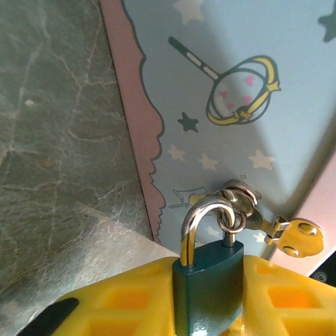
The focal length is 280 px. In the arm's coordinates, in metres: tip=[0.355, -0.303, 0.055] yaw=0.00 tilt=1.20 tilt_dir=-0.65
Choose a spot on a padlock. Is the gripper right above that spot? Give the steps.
Padlock: at (208, 287)
Where the gripper would land: (107, 218)
Gap right in the image: about -0.006 m, after correcting for the viewing angle (in raw pixels, the point is right of the landing spot)
Gap up in the image: about 0.011 m, after correcting for the viewing angle (in raw pixels, the point is below the landing spot)
Image right, in the arm's axes = (cos(yaw), sin(yaw)) = (cos(0.00), sin(0.00)) = (1.000, 0.000)
Image up, in the arm's axes = (-sin(yaw), cos(yaw)) = (0.000, 1.000)
Move = gap right * image right + gap up * image up = -0.006 * (1.000, 0.000) + 0.011 * (0.000, 1.000) = (-0.006, 0.011) m
New position = tip + move = (0.355, -0.303) + (-0.006, 0.011) = (0.349, -0.292) m
Distance to move = sqrt((-0.006)^2 + 0.011^2) = 0.013 m
Lined up (within 0.02 m)? 0.013 < 0.02, so yes
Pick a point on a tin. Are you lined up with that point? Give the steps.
Tin: at (285, 91)
Where the gripper would land: (107, 218)
Gap right in the image: about 0.033 m
Gap up in the image: about 0.055 m
Image right, in the arm's axes = (cos(yaw), sin(yaw)) = (cos(0.00), sin(0.00)) = (1.000, 0.000)
Image up, in the arm's axes = (-sin(yaw), cos(yaw)) = (0.000, 1.000)
Move = gap right * image right + gap up * image up = 0.033 * (1.000, 0.000) + 0.055 * (0.000, 1.000) = (0.033, 0.055) m
New position = tip + move = (0.355, -0.303) + (0.033, 0.055) = (0.388, -0.248) m
Distance to move = sqrt(0.033^2 + 0.055^2) = 0.064 m
Lined up (within 0.02 m)? 0.064 >= 0.02, so no
